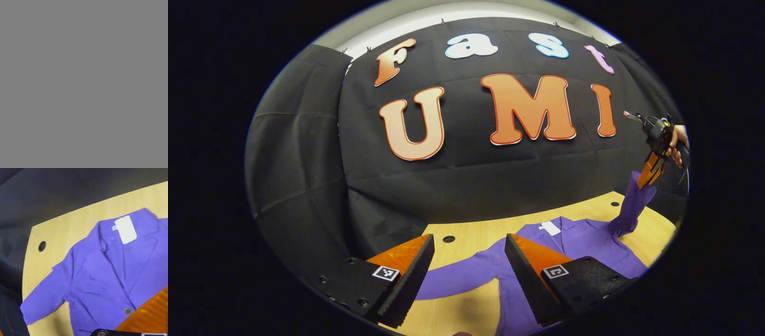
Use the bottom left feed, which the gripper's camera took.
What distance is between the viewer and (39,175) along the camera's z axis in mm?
454

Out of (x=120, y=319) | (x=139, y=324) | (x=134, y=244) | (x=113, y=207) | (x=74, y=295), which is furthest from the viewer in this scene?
(x=113, y=207)

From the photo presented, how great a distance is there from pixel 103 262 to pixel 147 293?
160 millimetres

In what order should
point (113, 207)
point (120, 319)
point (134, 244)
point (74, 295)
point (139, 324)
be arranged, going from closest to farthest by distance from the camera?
point (139, 324) → point (120, 319) → point (134, 244) → point (74, 295) → point (113, 207)

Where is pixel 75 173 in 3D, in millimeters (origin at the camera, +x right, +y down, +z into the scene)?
(-46, -244, 446)

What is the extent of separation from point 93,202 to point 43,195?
0.651 ft

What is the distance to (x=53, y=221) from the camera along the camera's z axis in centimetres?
75.2

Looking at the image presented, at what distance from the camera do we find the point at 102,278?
0.457 m

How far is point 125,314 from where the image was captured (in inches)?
14.89

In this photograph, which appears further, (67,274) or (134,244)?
(67,274)

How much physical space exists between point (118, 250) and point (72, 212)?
0.315 meters

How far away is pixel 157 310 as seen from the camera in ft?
0.339

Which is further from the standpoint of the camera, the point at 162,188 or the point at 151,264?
the point at 162,188

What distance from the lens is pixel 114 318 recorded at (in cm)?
39.5

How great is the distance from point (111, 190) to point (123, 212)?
9.7 centimetres

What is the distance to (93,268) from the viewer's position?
49.0 centimetres

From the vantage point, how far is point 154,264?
1.255 ft

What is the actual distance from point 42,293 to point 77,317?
0.637ft

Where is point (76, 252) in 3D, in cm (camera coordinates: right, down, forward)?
(-2.6, 0.2, 56.5)

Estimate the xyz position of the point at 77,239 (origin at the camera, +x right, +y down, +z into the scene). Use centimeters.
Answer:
(-2.4, -4.7, 60.7)

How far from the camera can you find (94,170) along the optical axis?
1.401ft

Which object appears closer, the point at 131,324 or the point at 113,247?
the point at 131,324

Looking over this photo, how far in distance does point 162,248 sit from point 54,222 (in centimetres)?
49.6
